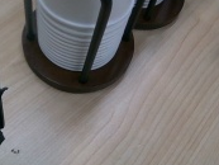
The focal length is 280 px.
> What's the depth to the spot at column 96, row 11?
About 0.181 m.
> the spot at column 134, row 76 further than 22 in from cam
no
